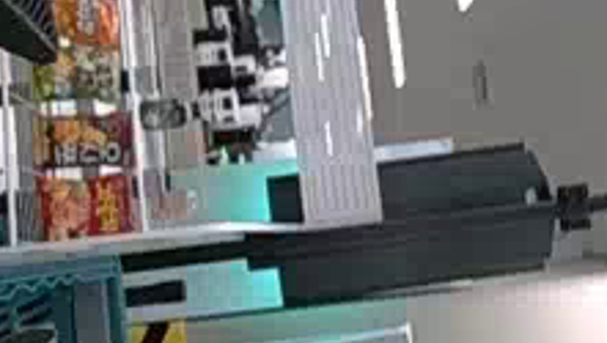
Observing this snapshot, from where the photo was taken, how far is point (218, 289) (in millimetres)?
2197

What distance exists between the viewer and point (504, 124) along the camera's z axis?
396.3 centimetres

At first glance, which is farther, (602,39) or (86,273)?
(602,39)

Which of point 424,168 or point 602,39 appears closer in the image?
point 424,168

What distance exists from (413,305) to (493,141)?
2253 mm

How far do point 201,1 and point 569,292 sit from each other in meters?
6.607

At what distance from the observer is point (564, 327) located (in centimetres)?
219.6

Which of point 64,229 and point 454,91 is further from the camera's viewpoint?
point 454,91

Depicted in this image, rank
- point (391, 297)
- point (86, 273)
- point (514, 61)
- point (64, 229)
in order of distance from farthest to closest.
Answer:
point (514, 61) > point (391, 297) > point (64, 229) > point (86, 273)

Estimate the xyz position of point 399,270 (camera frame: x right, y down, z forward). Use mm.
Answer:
(246, 256, 1533)

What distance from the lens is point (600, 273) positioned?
2263mm

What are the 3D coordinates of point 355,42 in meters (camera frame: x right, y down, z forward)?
(0.132, -0.330, 1.546)

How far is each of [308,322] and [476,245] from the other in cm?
87.2

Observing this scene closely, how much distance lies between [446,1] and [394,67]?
155.7cm

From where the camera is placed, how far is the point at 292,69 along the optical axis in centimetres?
153.1

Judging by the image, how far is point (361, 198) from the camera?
1482mm

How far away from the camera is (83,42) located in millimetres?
1479

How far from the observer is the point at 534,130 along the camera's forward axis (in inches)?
140.43

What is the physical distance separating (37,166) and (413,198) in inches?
36.26

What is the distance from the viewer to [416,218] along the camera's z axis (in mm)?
1456

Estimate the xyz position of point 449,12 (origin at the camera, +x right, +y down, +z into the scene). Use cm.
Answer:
(115.8, -126.8, 483.3)

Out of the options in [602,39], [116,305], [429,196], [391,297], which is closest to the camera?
[116,305]

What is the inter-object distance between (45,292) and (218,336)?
1.759m
